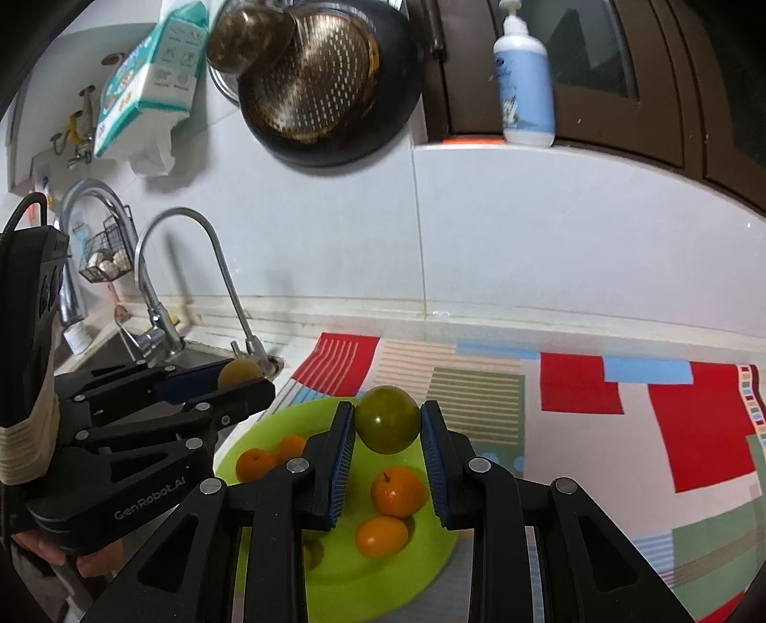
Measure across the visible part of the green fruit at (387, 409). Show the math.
True size ≈ 2.8 cm
Opposite edges: (387, 385), (387, 454)
Size in the image = 454 − 385 = 69 px
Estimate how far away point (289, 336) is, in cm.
44.7
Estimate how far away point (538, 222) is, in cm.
26.6
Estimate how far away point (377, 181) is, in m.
0.297
